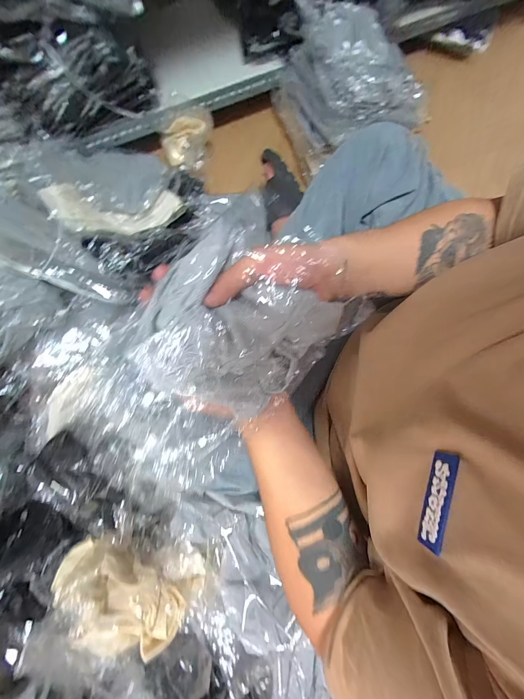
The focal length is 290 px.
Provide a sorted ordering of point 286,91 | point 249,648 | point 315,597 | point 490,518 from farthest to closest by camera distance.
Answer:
1. point 286,91
2. point 249,648
3. point 315,597
4. point 490,518

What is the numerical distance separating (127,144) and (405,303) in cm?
72.3

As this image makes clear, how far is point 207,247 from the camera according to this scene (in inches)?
9.47

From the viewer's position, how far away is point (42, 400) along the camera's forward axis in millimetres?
452

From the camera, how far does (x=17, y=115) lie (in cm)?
58.0

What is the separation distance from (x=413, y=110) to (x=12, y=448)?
0.95 metres

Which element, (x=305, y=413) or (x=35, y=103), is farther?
(x=35, y=103)

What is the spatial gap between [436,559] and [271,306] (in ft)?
0.68

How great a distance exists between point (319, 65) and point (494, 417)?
2.366ft

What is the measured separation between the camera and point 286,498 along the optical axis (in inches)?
11.07

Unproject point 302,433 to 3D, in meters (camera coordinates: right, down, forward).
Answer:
(0.043, 0.090, 0.308)

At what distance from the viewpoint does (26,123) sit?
1.928 feet

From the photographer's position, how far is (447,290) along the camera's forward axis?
0.926 ft

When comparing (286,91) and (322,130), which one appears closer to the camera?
(322,130)

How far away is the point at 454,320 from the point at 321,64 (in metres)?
0.61

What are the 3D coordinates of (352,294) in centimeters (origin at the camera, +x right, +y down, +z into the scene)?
(9.6, -5.8, 30.7)

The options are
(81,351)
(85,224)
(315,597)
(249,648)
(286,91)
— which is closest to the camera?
(315,597)

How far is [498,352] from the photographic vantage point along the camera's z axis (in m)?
0.20

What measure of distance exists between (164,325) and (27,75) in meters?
0.65

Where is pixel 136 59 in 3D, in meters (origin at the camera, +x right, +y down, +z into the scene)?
(-0.247, -0.572, 0.566)

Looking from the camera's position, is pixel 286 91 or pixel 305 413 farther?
pixel 286 91

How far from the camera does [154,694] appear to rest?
36.3 centimetres

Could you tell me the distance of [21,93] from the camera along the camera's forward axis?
0.54 metres
